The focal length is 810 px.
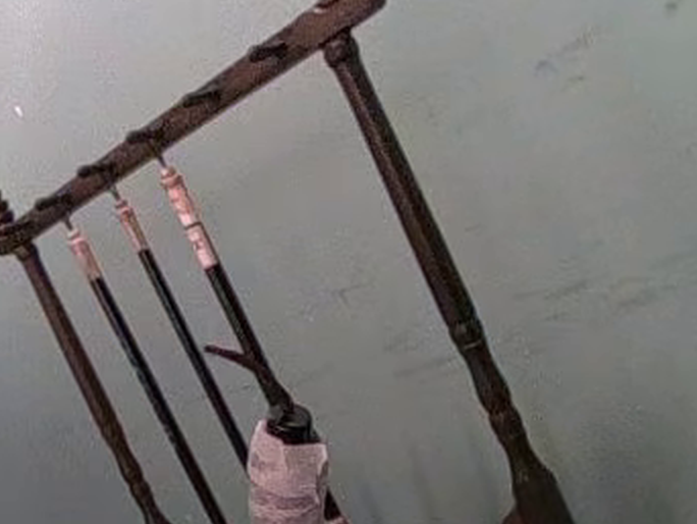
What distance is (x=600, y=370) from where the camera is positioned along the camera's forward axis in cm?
42.8

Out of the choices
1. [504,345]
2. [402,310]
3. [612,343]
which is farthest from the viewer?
[402,310]

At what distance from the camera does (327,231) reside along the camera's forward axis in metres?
0.491

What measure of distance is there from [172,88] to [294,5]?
0.111 m

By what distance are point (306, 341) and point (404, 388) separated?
7.4 cm

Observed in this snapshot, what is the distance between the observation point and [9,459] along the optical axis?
0.829 metres

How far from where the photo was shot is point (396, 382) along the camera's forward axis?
1.651 feet

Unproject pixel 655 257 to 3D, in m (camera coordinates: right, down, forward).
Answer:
(0.141, -0.001, 0.395)

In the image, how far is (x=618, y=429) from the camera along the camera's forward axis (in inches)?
17.10

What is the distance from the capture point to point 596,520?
18.12 inches

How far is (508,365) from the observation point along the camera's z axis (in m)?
0.456

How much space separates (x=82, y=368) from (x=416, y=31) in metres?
0.267

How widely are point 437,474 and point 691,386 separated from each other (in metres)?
0.168

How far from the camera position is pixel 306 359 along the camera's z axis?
537 millimetres

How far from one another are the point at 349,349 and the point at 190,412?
0.177 meters

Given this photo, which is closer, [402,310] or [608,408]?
[608,408]

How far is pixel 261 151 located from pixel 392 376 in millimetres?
160

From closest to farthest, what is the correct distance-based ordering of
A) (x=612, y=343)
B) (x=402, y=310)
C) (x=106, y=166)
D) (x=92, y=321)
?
(x=106, y=166), (x=612, y=343), (x=402, y=310), (x=92, y=321)

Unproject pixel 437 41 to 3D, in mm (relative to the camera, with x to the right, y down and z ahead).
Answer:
(42, -108, 413)

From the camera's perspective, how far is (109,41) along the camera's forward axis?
53.0 cm

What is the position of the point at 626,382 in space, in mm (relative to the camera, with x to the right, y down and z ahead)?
(140, 62, 424)

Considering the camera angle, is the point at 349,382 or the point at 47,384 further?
the point at 47,384

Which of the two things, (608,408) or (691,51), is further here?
(608,408)
